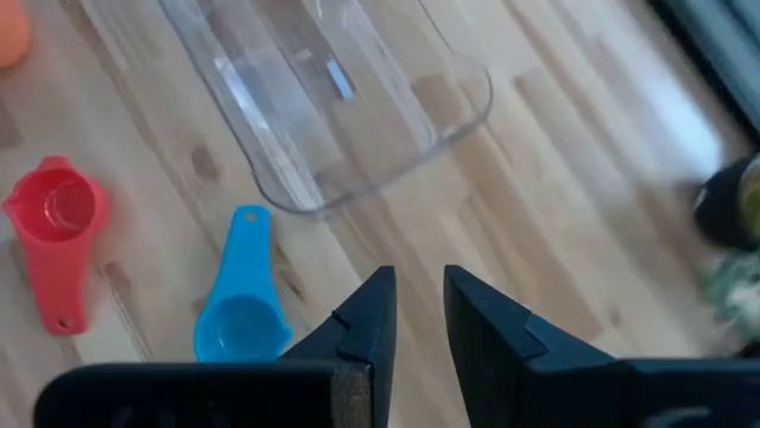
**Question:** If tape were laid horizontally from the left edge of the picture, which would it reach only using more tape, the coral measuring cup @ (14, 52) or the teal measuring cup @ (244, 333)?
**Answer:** The teal measuring cup.

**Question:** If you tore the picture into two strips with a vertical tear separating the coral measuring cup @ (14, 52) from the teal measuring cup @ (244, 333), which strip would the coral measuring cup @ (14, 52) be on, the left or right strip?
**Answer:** Left.

